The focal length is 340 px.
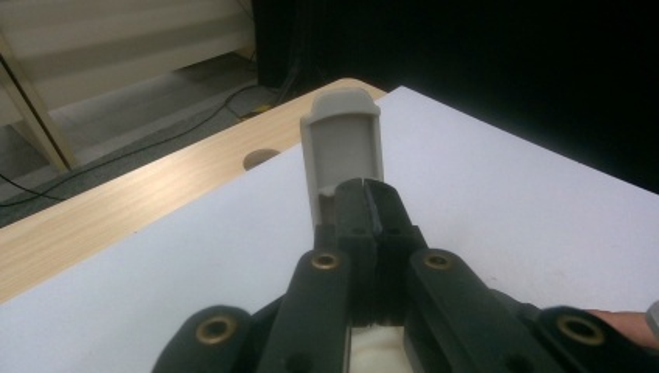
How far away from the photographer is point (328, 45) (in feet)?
3.939

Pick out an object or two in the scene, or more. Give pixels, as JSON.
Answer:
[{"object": "grey lever", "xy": [341, 143]}]

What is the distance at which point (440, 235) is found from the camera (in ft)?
0.981

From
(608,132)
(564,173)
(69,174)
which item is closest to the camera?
(564,173)

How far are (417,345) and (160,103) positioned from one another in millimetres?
1880

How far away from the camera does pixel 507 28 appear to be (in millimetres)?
745

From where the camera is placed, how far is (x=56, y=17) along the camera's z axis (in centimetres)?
104.4

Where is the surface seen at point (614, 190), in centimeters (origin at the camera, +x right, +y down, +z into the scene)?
(30.7, 0.4, 36.1)

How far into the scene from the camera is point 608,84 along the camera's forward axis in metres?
0.667

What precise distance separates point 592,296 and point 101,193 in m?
0.450

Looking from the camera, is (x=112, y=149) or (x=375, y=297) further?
(x=112, y=149)

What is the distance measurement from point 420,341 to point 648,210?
407 millimetres

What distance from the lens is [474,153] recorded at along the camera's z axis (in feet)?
1.292

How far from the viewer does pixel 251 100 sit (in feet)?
5.780

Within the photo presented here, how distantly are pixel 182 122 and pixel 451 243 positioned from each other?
5.109 feet

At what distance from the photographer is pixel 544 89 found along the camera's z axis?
29.40 inches

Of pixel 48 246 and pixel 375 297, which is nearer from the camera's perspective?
pixel 375 297

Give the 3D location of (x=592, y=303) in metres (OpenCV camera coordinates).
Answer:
(0.205, 0.091, 0.260)
